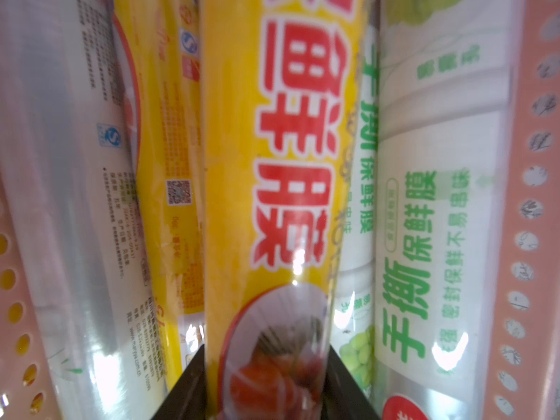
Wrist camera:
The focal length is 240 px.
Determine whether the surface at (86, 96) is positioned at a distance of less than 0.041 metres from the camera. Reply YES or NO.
NO
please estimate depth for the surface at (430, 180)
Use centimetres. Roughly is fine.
roughly 10 centimetres
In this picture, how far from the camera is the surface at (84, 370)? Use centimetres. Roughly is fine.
roughly 9 centimetres
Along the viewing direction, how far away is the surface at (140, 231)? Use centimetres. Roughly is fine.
roughly 11 centimetres
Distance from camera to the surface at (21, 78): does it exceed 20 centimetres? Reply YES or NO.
NO
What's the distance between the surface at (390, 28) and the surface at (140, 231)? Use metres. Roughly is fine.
roughly 0.14 metres
